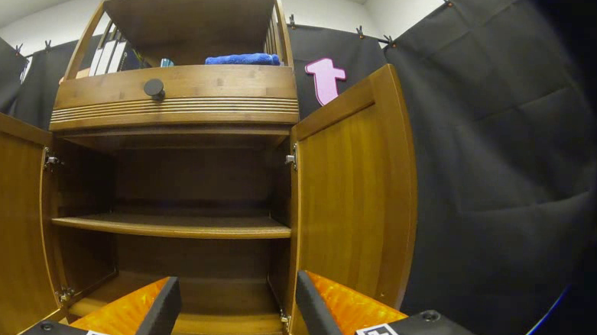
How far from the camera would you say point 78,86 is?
37.7 cm

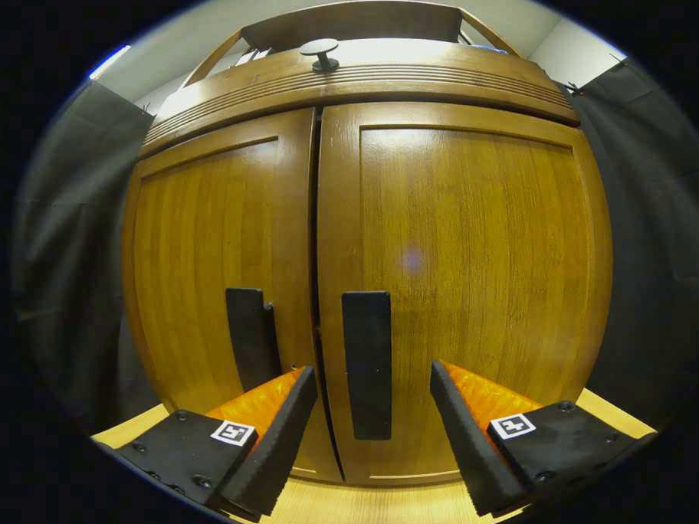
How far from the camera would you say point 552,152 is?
13.7 cm

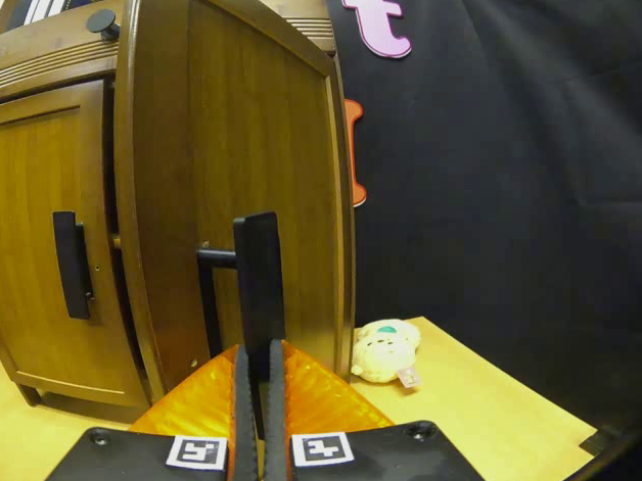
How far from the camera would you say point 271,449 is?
7.1 cm

